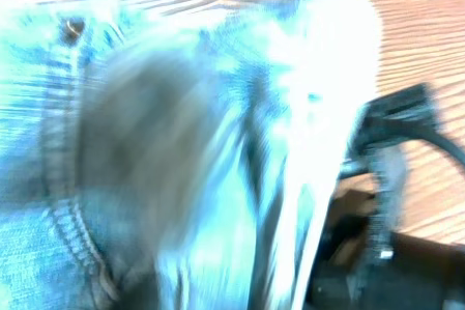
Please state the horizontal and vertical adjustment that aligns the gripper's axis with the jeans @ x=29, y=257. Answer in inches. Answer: 4.6 inches left, then 2.0 inches down
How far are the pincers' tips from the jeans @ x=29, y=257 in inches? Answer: Approx. 5.8 inches
